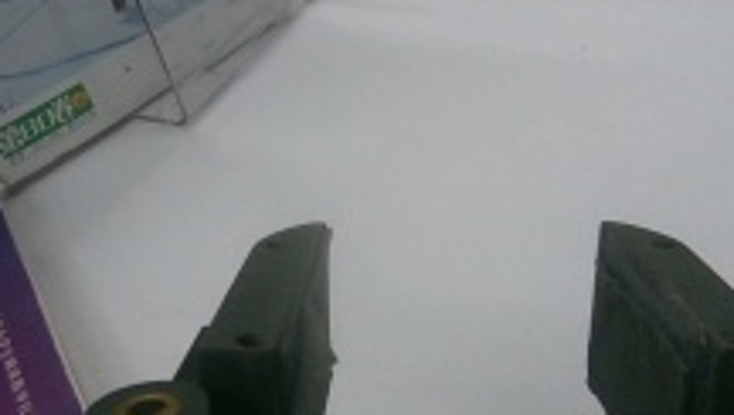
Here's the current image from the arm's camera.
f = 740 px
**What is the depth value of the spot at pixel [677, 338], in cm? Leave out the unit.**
7.4

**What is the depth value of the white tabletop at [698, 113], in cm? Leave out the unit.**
29.4

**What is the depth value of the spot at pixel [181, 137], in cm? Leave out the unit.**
35.4

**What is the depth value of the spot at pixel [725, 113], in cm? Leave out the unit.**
29.1

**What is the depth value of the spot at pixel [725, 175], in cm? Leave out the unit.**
26.6

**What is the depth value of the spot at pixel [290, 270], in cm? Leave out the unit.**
8.9

